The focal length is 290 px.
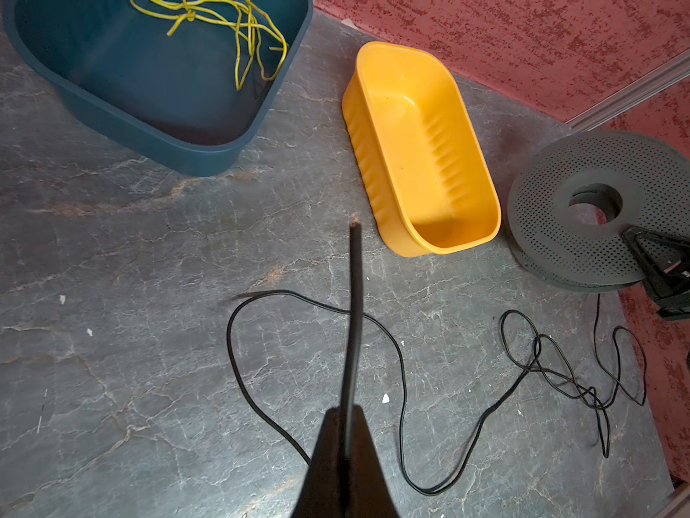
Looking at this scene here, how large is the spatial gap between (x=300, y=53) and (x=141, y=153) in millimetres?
232

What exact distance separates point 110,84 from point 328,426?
324 mm

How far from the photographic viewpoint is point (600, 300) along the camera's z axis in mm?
570

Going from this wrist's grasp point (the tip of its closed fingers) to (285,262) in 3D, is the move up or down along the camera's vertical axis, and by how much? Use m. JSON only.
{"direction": "up", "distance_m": 0.047}

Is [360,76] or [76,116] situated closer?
[76,116]

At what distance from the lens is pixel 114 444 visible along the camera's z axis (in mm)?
206

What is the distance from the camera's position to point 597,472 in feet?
1.460

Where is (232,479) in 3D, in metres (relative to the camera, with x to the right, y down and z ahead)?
(-0.090, 0.165, 0.233)

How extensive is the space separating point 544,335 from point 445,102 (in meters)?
0.363

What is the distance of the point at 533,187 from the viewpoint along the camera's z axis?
424 millimetres

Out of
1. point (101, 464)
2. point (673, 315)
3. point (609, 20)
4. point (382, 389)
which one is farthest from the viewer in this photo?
point (609, 20)

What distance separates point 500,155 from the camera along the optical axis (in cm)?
52.4

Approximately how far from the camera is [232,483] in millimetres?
233

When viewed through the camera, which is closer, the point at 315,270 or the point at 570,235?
the point at 315,270

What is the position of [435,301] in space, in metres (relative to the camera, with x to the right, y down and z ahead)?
(0.116, 0.051, 0.375)

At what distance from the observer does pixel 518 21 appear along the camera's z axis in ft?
1.529

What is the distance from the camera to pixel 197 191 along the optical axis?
0.272 m

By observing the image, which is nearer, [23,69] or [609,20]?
[23,69]

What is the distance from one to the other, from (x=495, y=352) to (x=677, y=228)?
0.243 metres

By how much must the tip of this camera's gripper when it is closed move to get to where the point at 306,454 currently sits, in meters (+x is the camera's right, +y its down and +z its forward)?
(-0.033, 0.114, 0.168)

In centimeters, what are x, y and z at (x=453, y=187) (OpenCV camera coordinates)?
(15.4, -9.5, 41.7)

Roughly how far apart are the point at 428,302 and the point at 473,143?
204mm

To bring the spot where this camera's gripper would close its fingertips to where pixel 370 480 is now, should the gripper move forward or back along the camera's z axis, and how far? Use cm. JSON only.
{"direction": "back", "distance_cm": 2.9}

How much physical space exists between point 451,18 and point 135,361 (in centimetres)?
58.1

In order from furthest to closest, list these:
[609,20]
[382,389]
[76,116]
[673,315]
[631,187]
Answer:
[609,20], [631,187], [673,315], [382,389], [76,116]

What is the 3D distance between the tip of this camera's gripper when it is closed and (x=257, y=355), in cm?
18.8

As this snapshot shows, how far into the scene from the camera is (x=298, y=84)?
0.353m
